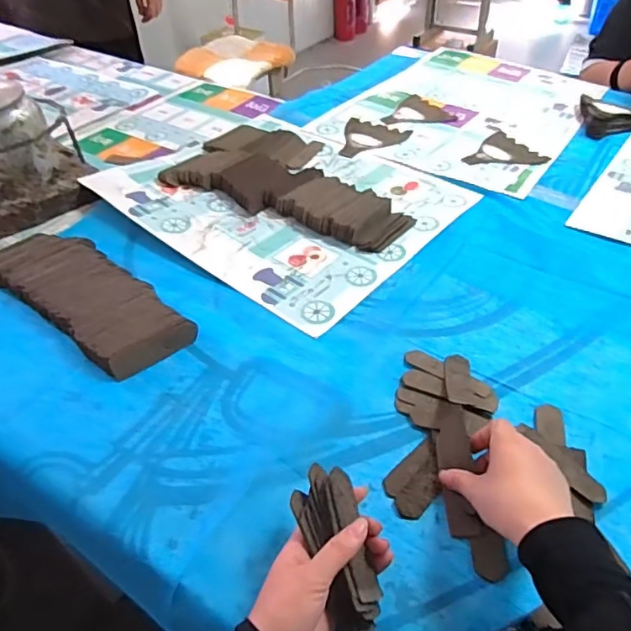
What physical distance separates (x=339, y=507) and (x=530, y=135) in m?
0.779

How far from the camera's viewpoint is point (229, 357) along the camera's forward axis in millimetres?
597

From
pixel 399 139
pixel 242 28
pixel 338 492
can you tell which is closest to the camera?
pixel 338 492

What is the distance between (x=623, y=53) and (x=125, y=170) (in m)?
1.058

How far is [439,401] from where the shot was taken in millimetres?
530

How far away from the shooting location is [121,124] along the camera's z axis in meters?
1.027

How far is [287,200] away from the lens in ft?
2.529

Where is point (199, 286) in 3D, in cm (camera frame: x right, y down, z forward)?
(-14.1, -3.4, 68.0)

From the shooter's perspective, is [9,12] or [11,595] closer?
[11,595]

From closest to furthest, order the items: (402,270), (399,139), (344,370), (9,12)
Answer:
(344,370)
(402,270)
(399,139)
(9,12)

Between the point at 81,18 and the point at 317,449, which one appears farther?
the point at 81,18

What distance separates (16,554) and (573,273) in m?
1.106

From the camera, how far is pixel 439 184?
829 millimetres

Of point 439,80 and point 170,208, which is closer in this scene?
point 170,208

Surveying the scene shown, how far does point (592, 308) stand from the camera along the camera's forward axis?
61.4 cm

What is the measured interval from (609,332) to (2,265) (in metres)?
0.722

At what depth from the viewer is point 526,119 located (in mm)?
982

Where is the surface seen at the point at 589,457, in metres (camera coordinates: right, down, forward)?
(0.250, 0.130, 0.483)

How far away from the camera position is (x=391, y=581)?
0.418 m

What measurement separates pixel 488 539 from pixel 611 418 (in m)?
0.182

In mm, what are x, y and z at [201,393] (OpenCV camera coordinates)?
(-117, 81, 565)

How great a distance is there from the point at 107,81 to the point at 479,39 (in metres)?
1.971

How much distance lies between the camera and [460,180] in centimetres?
83.2
